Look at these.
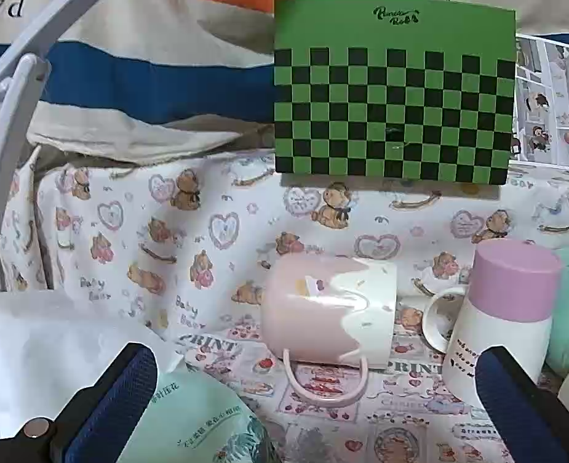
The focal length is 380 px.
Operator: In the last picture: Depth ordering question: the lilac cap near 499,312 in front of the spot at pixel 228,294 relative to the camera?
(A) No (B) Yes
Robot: (B) Yes
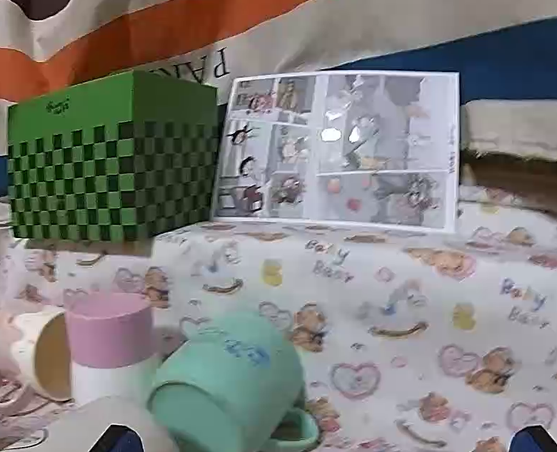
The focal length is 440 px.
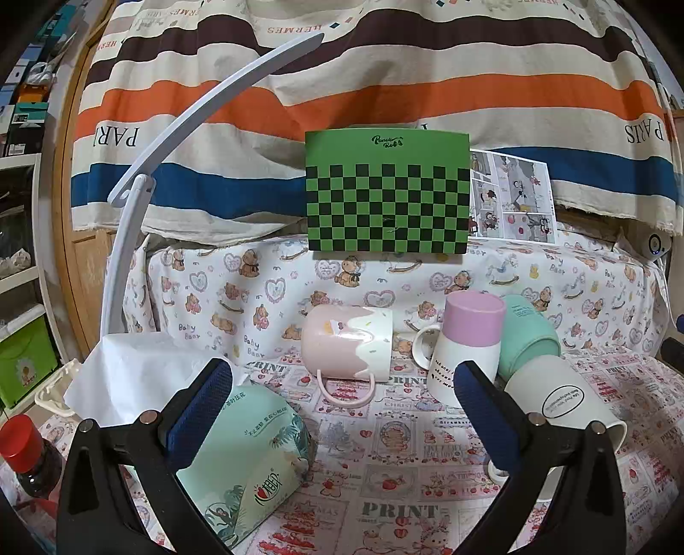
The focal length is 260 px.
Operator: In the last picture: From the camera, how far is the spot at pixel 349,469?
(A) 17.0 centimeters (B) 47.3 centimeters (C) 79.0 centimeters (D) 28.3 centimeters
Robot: (A) 17.0 centimeters
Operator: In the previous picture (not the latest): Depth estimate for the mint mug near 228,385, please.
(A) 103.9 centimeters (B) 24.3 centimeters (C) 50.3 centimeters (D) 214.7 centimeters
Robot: (B) 24.3 centimeters
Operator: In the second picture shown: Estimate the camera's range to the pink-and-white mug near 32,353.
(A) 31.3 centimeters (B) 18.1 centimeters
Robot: (A) 31.3 centimeters
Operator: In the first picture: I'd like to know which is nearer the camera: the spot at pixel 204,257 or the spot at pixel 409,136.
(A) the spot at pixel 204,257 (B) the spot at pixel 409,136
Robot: (B) the spot at pixel 409,136
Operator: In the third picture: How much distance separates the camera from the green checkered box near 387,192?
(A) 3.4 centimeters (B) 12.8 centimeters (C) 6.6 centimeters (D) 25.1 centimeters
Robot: (D) 25.1 centimeters
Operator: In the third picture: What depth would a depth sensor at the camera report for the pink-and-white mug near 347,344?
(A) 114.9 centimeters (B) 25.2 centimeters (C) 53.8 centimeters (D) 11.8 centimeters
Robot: (B) 25.2 centimeters
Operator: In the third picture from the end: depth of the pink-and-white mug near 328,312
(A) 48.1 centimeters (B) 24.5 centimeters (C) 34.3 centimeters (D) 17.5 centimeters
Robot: (B) 24.5 centimeters
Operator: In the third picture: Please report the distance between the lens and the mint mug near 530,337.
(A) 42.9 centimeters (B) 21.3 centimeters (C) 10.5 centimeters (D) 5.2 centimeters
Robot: (B) 21.3 centimeters
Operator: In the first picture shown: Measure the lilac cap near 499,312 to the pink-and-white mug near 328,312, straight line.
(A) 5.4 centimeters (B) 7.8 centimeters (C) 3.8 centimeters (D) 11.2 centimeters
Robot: (D) 11.2 centimeters
